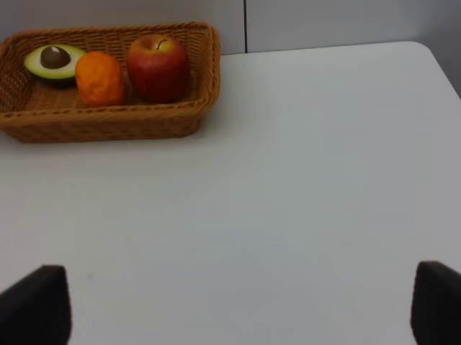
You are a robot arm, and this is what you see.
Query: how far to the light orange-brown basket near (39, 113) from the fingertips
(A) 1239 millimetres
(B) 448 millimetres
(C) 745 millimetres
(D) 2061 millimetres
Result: B
